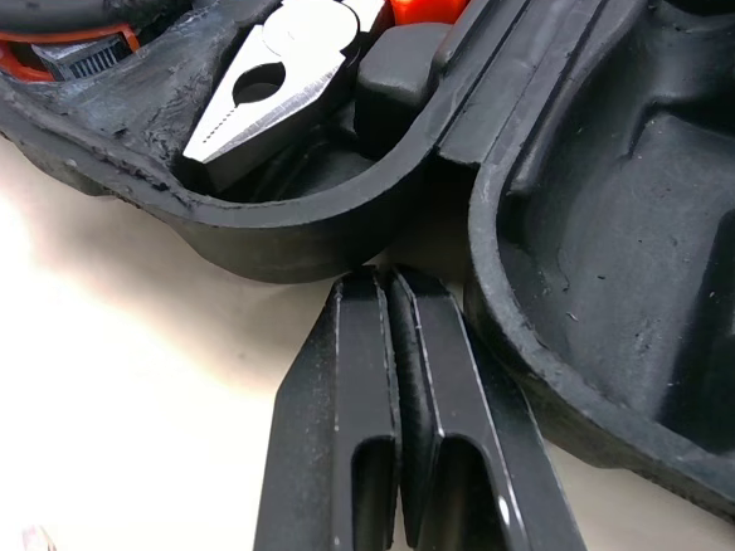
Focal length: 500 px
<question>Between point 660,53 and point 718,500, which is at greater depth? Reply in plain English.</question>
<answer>Point 660,53 is farther.</answer>
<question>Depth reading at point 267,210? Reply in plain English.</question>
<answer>It's 7.1 cm away.</answer>
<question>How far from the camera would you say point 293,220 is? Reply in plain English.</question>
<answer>Maybe 7.0 cm.</answer>
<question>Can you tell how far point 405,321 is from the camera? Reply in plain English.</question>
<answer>Estimated at 7.5 cm.</answer>
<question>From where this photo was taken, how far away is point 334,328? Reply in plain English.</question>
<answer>Looks like 7.1 cm.</answer>
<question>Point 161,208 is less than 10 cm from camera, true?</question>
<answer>Yes.</answer>
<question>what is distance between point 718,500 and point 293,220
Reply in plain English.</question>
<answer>Around 6.3 cm, point to point.</answer>
